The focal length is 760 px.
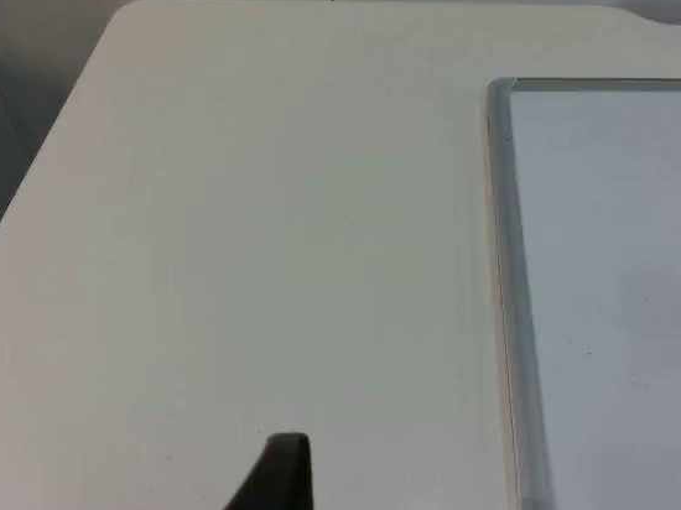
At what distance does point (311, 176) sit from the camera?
1.869 feet

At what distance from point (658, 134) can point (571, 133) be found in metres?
0.063

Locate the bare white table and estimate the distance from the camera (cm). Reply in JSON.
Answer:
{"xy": [238, 216], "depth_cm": 54.3}

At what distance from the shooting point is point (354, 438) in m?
0.421

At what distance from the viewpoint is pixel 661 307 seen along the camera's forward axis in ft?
1.564

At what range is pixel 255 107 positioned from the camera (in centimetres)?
62.8

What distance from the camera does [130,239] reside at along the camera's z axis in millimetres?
528

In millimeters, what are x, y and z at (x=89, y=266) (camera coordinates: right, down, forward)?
(-169, 8, 511)

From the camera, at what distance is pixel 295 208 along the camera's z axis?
1.793ft

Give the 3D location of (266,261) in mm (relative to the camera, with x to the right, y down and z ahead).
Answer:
(-50, 5, 512)

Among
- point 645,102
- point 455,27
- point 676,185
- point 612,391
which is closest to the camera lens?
point 612,391

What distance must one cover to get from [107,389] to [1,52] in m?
0.512

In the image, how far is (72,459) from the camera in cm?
41.4

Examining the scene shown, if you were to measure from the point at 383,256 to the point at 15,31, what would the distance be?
50.7 cm

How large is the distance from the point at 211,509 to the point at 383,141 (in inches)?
12.41

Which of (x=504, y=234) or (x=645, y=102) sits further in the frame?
(x=645, y=102)

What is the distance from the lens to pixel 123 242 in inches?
20.72

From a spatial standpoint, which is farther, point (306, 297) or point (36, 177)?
point (36, 177)
